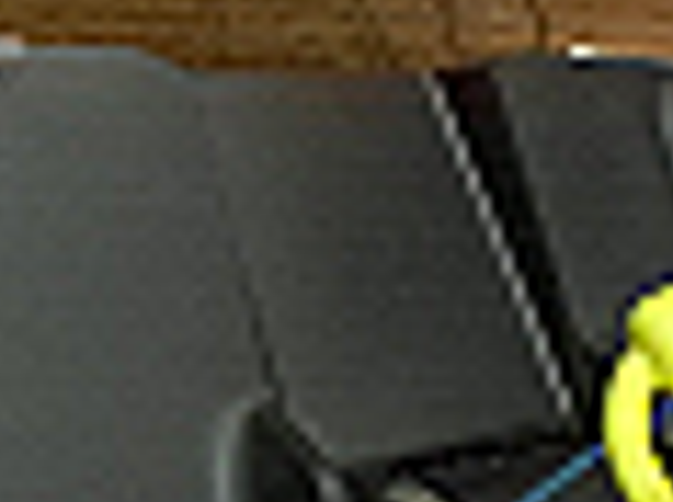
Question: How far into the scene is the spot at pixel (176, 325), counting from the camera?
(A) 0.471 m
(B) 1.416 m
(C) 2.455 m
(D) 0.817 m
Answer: (A) 0.471 m

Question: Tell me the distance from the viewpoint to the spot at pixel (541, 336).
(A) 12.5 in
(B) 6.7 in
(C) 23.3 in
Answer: (C) 23.3 in

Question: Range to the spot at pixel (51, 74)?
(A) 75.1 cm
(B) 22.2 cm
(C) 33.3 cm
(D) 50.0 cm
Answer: (D) 50.0 cm

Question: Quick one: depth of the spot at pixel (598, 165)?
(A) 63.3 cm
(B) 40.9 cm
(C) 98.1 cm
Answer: (A) 63.3 cm

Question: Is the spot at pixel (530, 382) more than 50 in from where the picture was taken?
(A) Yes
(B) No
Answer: (B) No

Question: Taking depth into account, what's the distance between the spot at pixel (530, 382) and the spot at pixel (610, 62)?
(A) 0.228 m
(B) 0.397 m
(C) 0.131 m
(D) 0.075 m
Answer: (A) 0.228 m

